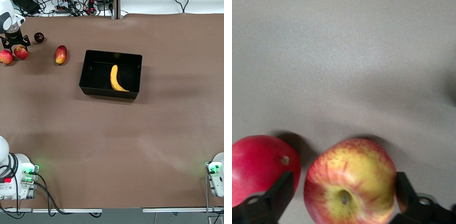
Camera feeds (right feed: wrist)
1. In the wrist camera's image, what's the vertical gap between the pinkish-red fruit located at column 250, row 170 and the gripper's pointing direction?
0.021 m up relative to the gripper axis.
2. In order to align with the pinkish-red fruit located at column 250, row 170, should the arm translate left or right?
The pinkish-red fruit located at column 250, row 170? left.
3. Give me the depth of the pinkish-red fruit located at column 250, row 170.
It's roughly 0.138 m from the lens.
